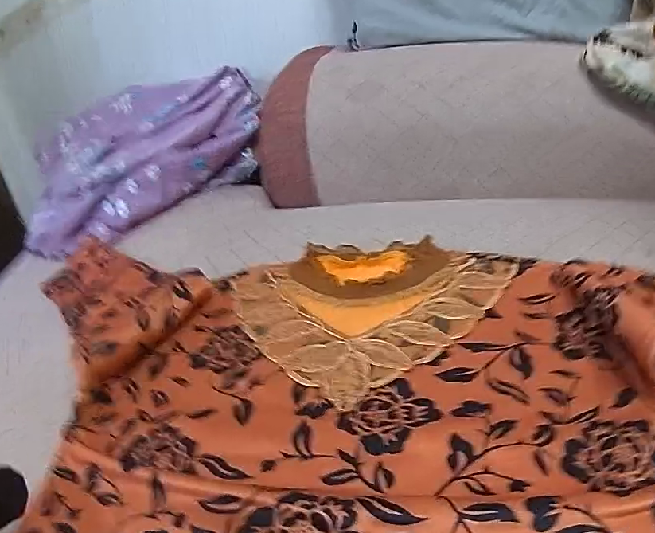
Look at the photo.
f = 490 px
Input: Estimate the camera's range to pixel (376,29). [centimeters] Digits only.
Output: 79.2
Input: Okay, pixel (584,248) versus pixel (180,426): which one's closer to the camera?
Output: pixel (180,426)
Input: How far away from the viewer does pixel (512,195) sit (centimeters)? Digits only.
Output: 68.9
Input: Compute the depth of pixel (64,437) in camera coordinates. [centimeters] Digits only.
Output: 35.6
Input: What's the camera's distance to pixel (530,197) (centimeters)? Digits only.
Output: 68.1
